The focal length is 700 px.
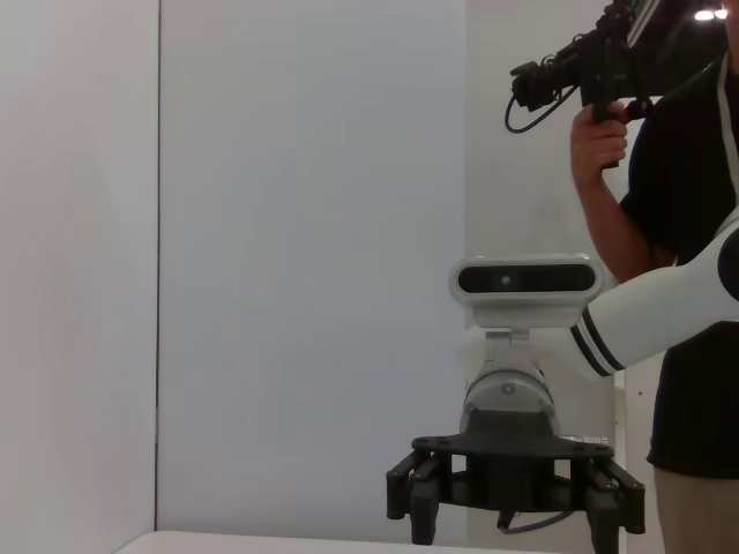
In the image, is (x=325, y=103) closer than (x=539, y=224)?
Yes

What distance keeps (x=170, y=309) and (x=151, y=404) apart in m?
0.118

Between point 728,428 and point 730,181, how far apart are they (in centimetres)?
32.9

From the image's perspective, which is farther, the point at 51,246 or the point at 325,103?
the point at 325,103

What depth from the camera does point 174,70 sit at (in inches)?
34.88

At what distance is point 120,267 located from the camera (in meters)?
0.802

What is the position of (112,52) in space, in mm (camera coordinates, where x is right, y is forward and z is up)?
(-276, 788, 253)

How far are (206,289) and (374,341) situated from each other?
0.221 m

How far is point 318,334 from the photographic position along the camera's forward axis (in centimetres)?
86.8

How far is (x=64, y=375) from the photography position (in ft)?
2.300

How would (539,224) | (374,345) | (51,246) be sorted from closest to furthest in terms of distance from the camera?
1. (51,246)
2. (374,345)
3. (539,224)

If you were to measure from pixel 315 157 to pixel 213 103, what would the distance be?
147 millimetres

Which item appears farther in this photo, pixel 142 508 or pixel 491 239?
pixel 491 239

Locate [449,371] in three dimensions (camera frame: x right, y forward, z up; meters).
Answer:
(0.107, 0.855, -0.111)

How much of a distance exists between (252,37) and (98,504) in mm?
574

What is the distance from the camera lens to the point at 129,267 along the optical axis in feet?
2.693

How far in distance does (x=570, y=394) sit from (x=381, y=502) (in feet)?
3.506

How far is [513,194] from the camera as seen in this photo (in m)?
1.667

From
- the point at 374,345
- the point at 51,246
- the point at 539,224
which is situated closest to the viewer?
the point at 51,246

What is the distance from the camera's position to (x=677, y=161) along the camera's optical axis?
97.3 cm

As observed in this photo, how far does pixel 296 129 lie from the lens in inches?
34.44

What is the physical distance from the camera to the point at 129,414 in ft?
2.695

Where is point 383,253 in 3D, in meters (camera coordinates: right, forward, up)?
(0.027, 0.864, 0.033)
